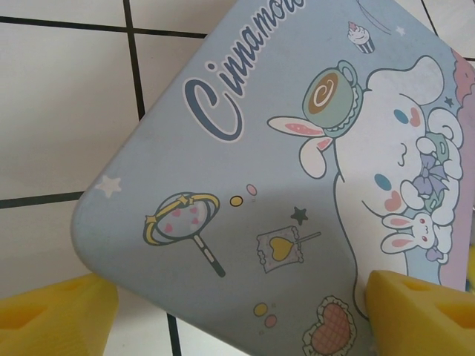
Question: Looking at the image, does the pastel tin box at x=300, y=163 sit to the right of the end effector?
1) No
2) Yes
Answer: 2) Yes

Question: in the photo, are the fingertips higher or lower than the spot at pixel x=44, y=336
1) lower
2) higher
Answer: 2) higher

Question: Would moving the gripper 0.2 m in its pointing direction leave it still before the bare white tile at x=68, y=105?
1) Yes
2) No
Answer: 2) No

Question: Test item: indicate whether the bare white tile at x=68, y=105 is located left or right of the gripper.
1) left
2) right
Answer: 1) left

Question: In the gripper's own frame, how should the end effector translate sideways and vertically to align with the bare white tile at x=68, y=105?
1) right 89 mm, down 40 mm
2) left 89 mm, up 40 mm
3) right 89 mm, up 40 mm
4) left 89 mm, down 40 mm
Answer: 2) left 89 mm, up 40 mm

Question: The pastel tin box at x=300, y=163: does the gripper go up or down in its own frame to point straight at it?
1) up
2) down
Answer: 1) up

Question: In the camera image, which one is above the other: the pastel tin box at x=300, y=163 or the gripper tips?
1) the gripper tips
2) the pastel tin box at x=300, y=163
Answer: 2) the pastel tin box at x=300, y=163

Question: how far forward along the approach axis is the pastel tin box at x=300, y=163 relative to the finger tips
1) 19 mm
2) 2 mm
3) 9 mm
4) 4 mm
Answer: 1) 19 mm

